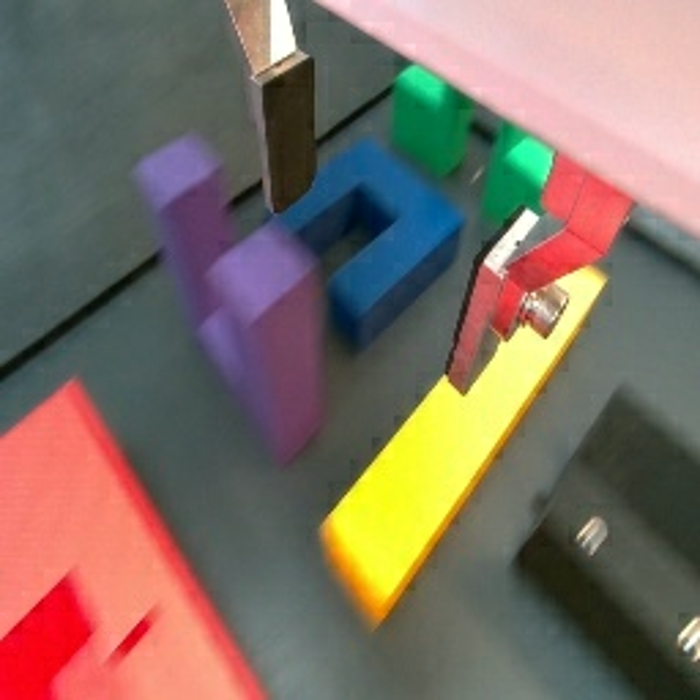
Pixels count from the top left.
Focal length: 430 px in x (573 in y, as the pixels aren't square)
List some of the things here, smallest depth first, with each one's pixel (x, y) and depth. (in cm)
1. red plastic block: [99, 602], 15.8 cm
2. purple U-shaped block: [252, 304], 16.5 cm
3. yellow rectangular block: [384, 529], 18.9 cm
4. blue U-shaped block: [414, 228], 28.9 cm
5. green block: [520, 165], 30.1 cm
6. green block: [430, 118], 34.3 cm

